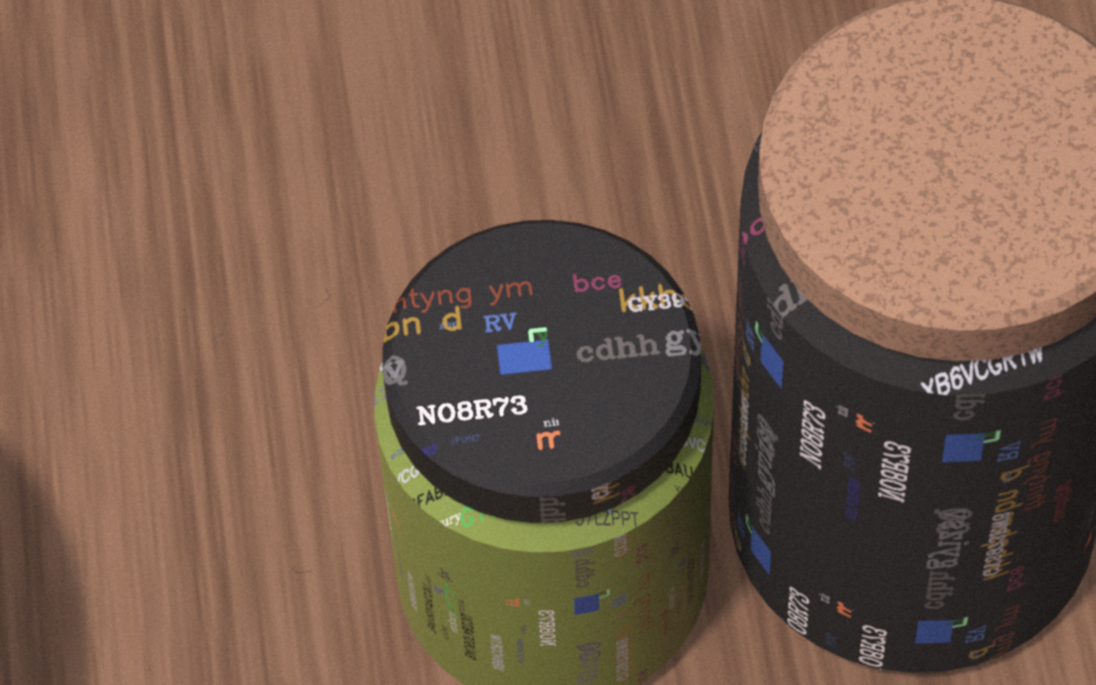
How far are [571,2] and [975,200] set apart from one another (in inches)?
8.75

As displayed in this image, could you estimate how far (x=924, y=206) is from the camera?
65.3cm

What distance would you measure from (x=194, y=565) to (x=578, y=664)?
95mm

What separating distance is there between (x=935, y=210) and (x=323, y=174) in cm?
21.9

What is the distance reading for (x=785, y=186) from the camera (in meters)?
0.656

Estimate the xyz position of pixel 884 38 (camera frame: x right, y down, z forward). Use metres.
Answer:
(0.063, -0.057, 0.672)

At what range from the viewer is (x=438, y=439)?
68.5 cm

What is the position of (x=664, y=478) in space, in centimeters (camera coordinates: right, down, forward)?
(2.3, 2.6, 69.9)

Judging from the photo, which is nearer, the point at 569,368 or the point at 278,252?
the point at 569,368

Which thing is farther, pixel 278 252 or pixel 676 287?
pixel 278 252

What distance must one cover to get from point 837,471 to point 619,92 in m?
0.175

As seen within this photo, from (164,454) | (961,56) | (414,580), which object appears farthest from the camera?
(164,454)

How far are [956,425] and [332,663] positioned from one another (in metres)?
0.169

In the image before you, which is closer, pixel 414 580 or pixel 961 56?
pixel 961 56

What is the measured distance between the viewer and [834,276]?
0.647 metres

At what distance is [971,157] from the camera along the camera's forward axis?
658mm

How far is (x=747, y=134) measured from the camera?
836 millimetres

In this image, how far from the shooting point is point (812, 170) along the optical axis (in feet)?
2.158

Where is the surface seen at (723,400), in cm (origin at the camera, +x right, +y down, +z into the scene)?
(3.9, 1.3, 80.1)

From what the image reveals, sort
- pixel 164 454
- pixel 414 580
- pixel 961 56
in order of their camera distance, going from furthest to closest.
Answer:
pixel 164 454
pixel 414 580
pixel 961 56

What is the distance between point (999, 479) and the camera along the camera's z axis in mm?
687

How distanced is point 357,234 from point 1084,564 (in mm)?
184

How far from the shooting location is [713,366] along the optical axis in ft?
2.642
